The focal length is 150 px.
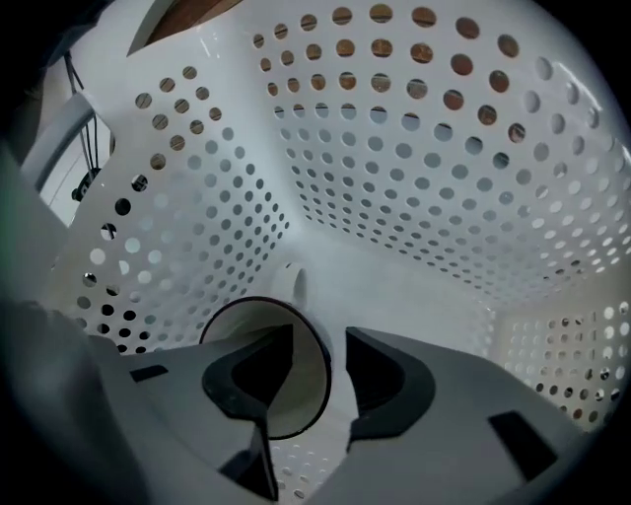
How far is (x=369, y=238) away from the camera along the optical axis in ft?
0.47

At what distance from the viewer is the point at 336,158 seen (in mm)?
89

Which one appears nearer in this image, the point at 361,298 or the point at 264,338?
the point at 264,338

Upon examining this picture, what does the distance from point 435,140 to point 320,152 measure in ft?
0.23

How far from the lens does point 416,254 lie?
12.4 centimetres

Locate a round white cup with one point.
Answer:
[308,390]

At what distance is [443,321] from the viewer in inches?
4.44

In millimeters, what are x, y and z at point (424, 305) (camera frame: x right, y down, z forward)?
(107, 50, 123)

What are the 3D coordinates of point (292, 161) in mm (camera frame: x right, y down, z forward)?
(-19, -76, 109)

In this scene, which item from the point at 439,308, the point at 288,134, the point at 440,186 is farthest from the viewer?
the point at 439,308

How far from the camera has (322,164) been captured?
0.10 meters

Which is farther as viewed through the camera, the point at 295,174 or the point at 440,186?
the point at 295,174

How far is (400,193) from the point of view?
0.09 m

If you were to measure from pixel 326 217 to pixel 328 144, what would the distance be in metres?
0.08

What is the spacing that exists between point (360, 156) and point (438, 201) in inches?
2.18

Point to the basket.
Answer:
[423,148]

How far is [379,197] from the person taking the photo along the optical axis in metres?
0.10

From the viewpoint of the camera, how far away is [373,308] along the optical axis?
137 mm
